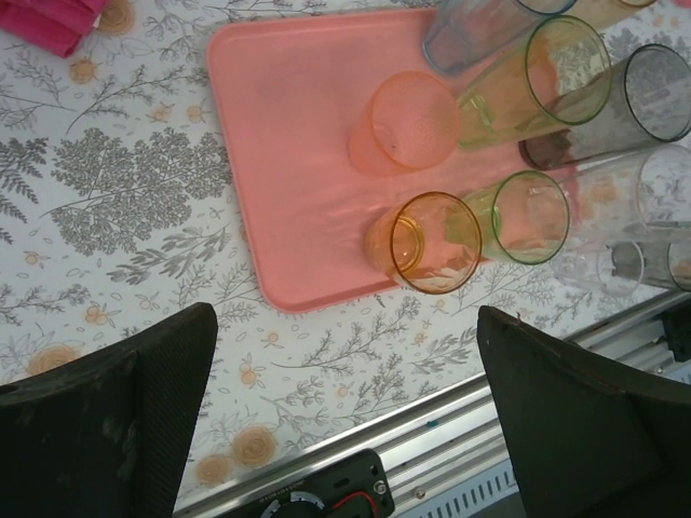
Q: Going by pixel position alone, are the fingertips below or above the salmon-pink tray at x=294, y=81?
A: below
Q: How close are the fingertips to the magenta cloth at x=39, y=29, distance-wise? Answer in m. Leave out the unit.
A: 0.358
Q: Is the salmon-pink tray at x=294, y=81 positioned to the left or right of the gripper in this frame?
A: left
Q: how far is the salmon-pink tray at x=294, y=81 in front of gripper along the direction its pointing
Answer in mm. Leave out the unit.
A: 305
